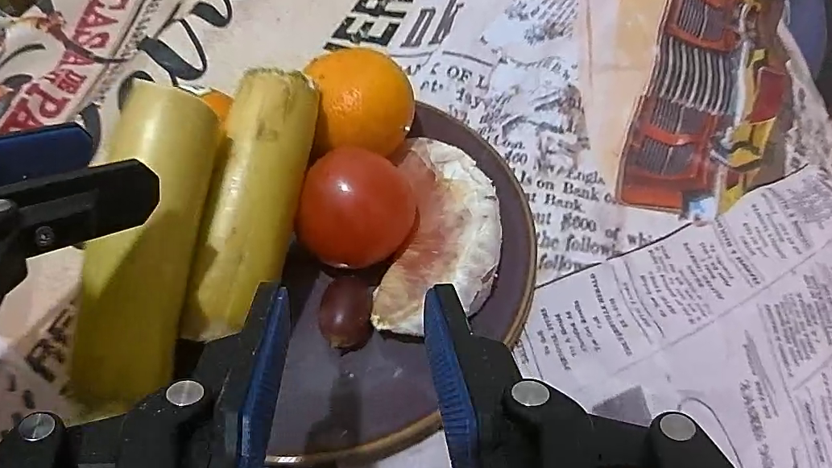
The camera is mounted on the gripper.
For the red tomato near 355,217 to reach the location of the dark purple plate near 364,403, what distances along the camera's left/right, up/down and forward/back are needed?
0.3 centimeters right; 6.3 centimeters down; 2.5 centimeters back.
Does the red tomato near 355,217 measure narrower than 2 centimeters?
No.
